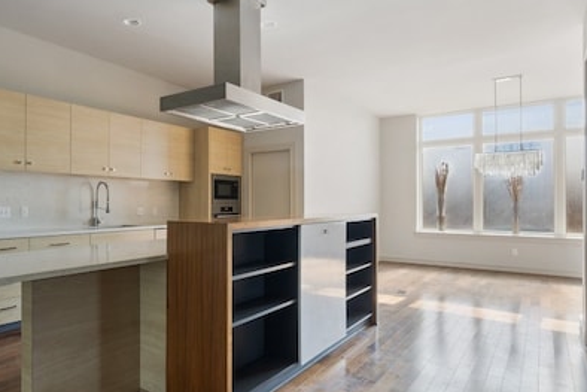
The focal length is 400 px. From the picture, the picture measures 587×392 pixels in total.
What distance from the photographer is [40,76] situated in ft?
12.8

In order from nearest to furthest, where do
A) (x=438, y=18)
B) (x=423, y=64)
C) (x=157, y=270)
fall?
(x=157, y=270) < (x=438, y=18) < (x=423, y=64)

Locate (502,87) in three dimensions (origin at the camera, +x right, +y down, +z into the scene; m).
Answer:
(3.02, -1.60, 6.51)

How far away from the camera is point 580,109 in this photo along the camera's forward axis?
708 cm

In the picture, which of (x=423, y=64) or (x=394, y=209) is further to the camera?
(x=394, y=209)

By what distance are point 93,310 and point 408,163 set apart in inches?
281

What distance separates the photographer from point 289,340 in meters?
2.86

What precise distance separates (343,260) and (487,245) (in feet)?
16.8

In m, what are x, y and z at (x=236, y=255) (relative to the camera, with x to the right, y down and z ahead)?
(-0.40, 0.41, 2.64)

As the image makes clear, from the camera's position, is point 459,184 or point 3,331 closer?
point 3,331

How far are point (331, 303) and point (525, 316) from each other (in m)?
2.50

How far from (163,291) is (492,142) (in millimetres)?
6997

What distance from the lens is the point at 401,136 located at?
27.4 ft

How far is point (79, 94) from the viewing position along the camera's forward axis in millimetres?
4291

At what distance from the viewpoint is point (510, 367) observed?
312 centimetres

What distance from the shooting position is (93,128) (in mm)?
4071

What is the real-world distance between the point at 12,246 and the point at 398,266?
646 centimetres

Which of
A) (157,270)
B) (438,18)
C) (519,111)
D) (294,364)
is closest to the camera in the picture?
(157,270)

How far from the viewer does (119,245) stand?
8.15 feet

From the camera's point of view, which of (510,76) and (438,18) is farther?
(510,76)

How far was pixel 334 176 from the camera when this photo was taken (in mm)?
6623

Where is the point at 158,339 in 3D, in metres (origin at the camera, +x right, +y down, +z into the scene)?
(-0.84, 0.88, 2.31)

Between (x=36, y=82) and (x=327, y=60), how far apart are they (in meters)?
3.31
